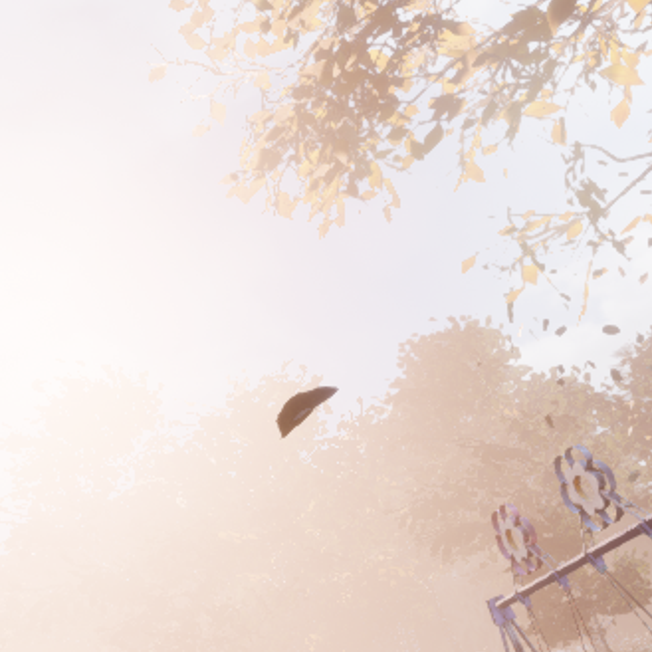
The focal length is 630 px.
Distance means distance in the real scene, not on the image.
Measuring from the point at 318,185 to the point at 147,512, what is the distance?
52.1 meters

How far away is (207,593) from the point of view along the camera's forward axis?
55559 mm

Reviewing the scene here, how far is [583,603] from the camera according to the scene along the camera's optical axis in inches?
1279

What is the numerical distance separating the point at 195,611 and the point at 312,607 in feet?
103

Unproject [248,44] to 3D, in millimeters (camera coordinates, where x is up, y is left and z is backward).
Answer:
(9016, 2477, -19137)

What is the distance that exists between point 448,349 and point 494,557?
1607 centimetres

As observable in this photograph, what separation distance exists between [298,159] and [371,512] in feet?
157

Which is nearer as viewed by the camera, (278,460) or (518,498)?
(518,498)

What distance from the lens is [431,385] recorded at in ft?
181

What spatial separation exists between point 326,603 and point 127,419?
114 feet

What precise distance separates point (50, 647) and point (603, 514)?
78.7m

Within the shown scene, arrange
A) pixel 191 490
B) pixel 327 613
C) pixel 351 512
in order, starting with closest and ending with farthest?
pixel 351 512
pixel 191 490
pixel 327 613

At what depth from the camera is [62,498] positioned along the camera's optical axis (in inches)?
2726

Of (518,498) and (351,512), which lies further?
(351,512)

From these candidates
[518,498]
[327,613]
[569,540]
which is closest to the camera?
[569,540]

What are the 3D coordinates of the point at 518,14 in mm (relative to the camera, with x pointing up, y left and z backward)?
(8567, -5254, -16601)

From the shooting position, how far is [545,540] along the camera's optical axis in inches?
1368

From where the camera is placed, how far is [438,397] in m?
52.2

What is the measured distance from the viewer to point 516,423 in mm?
47901

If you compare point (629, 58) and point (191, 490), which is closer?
point (629, 58)

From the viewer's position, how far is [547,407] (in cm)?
5653

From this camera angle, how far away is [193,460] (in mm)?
64550

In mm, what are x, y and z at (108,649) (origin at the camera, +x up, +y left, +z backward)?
(-30553, 21180, -64955)
